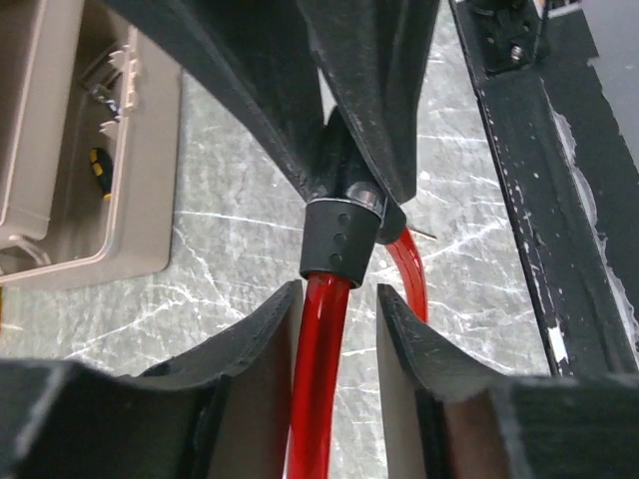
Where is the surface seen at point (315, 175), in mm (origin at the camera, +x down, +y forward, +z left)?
(-20, 135, 1)

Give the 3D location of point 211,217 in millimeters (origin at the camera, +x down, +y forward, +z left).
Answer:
(-28, 556, 135)

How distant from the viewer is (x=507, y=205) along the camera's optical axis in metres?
0.423

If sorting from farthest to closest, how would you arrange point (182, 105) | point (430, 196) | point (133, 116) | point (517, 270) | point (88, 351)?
1. point (182, 105)
2. point (88, 351)
3. point (133, 116)
4. point (430, 196)
5. point (517, 270)

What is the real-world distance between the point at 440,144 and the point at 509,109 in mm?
81

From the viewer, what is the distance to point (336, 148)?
0.135 meters

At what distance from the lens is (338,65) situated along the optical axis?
3.82 inches

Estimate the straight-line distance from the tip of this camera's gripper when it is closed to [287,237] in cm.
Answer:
35.9

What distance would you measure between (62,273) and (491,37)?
1.776 feet

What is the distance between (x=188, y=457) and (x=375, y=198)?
0.295ft

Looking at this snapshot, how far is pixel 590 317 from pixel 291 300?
0.350 metres

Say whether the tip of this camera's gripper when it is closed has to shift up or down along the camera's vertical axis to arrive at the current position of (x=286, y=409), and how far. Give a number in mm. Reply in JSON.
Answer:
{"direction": "down", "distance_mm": 27}

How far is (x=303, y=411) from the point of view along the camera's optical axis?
0.383 ft

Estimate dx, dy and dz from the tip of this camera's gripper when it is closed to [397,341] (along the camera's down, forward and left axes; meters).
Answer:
(0.004, -0.057, -0.010)

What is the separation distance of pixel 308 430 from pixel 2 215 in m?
0.427

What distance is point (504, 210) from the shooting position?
1.376 ft

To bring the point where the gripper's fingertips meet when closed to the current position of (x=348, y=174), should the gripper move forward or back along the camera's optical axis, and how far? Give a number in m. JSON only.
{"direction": "back", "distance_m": 0.019}

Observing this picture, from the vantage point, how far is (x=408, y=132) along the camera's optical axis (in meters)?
0.123

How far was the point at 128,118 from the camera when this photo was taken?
0.505 meters

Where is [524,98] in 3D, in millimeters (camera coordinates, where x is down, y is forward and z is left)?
(-151, 441, -219)

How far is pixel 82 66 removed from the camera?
0.653 m

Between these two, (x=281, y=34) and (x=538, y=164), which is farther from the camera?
(x=538, y=164)

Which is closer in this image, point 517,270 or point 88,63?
point 517,270

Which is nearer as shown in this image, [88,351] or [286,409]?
[286,409]

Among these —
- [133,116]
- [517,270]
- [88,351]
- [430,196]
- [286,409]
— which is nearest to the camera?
[286,409]

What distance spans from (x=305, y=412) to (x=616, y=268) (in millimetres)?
364

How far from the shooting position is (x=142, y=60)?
55.0cm
